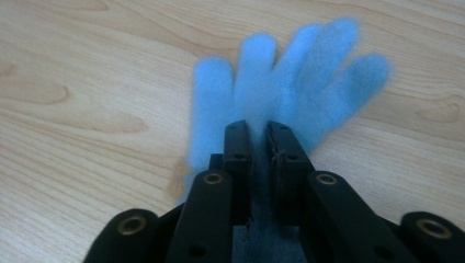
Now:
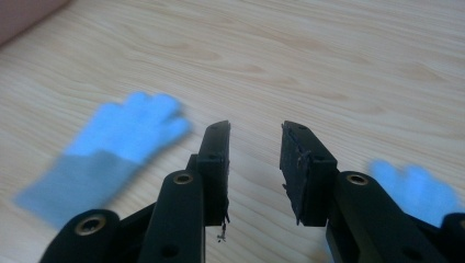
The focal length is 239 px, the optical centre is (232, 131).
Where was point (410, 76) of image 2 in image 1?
[436, 127]
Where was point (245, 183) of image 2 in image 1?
out of view
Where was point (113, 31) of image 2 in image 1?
out of view
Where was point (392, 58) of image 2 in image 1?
[401, 83]
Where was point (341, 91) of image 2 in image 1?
hidden
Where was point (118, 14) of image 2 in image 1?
out of view
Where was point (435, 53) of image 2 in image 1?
out of view
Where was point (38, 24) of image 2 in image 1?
out of view
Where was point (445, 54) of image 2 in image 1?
out of view
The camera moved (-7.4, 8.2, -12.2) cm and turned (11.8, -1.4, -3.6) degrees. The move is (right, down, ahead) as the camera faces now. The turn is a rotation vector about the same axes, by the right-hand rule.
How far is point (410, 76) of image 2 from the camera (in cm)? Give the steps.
Same point in image 1: (436, 127)
Lens distortion: small
Without the rotation = (436, 127) rotated by (-11.8, 1.4, 3.6) degrees = (450, 191)
Shift in y = 191 - 76 = 115 px
Pixels from centre = 191 - 131 = 60 px
Depth = (focal length * move down - pixels from centre * move ahead) / shift = (239 * 8.2 - 60 * (-12.2)) / 115 = (1959.8 - (-732)) / 115 = 2691.8 / 115 = 23.4 cm
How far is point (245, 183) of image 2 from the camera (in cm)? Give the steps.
Same point in image 1: out of view, so can't triangulate
Depth ~ 18.1 cm
